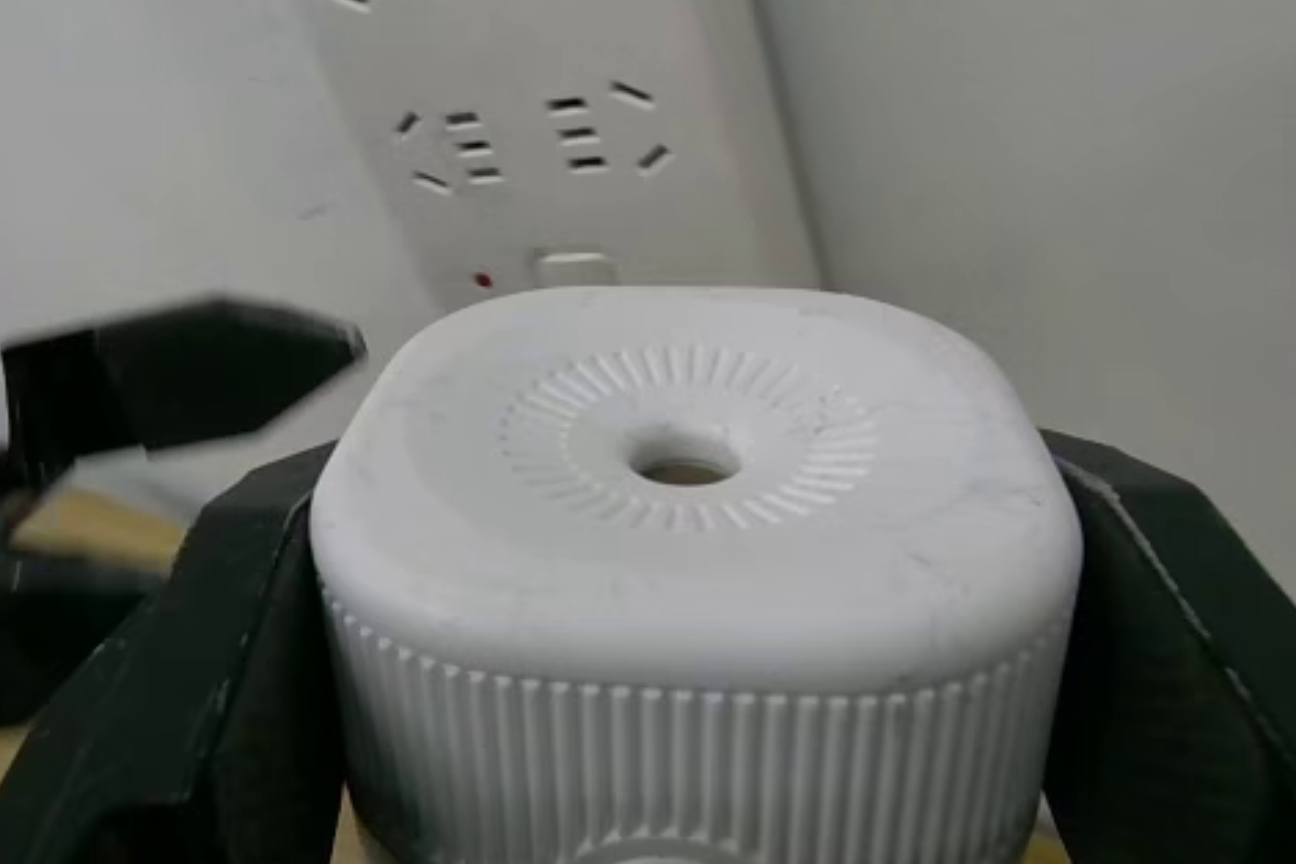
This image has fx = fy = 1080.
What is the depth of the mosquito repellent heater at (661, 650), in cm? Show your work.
Actual size ≈ 4.8 cm
Opposite edges: (334, 650), (1060, 650)
Size in the image = 1060 - 334 = 726 px
Distance = focal length × actual size / size in the image = 1080 × 4.8 / 726 = 7.1 cm
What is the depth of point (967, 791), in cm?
6.8
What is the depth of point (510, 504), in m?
0.077
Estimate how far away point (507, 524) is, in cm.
7.4
